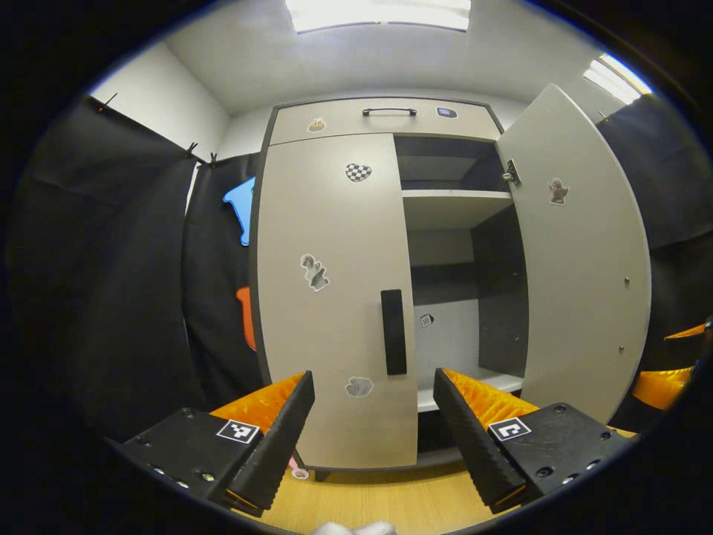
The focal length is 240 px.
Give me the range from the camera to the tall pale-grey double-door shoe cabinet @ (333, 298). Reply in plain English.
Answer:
The tall pale-grey double-door shoe cabinet @ (333, 298) lies at roughly 37.9 centimeters from the camera.
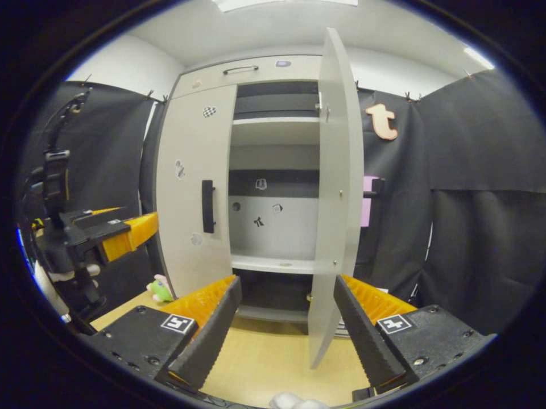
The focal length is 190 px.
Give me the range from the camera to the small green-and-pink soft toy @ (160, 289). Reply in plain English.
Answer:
The small green-and-pink soft toy @ (160, 289) lies at roughly 19.1 centimeters from the camera.
